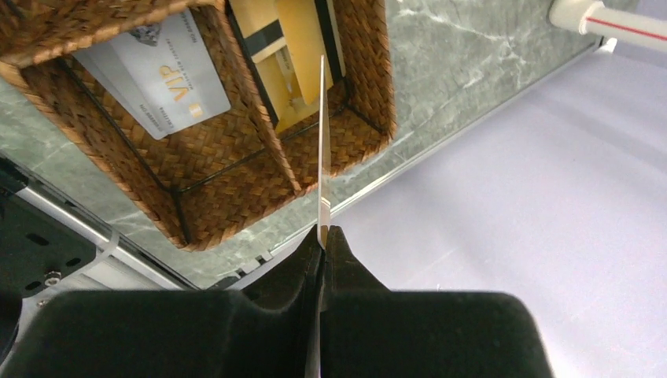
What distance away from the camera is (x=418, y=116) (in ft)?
1.312

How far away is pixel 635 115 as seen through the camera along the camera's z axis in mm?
453

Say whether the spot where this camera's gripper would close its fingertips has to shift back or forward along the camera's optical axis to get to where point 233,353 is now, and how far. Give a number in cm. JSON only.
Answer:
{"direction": "back", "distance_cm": 11.7}

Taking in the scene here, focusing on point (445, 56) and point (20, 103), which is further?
point (445, 56)

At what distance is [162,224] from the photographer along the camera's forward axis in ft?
0.737

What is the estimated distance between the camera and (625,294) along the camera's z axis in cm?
32.6

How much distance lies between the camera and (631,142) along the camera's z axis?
0.430 m

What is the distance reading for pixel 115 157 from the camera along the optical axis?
21.5cm

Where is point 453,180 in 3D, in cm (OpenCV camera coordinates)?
(15.6, -0.9, 46.7)

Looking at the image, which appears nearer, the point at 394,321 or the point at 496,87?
the point at 394,321

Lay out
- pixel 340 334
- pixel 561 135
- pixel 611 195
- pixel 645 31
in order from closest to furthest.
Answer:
pixel 340 334 → pixel 645 31 → pixel 611 195 → pixel 561 135

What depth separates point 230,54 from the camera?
8.11 inches

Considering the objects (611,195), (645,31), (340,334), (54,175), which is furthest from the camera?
(611,195)

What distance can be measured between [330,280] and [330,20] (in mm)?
243

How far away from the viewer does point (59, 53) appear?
147 mm

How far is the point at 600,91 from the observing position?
496 mm

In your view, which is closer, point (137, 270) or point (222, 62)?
point (222, 62)

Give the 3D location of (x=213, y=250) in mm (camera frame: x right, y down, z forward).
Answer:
(-137, 68, 369)

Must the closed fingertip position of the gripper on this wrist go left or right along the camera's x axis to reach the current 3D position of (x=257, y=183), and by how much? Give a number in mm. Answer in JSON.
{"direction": "left", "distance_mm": 64}

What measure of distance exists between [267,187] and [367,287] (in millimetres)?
217

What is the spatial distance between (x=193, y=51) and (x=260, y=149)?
0.336ft

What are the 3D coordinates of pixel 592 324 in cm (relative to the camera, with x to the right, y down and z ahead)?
(23.9, 12.9, 31.8)

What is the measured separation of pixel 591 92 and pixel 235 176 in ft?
1.714

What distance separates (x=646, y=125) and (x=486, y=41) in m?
0.255

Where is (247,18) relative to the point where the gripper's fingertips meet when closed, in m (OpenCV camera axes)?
(-0.054, -0.127, 0.069)

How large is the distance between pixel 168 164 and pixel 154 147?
0.019 meters

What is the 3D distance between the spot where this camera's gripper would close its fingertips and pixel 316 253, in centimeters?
4.5
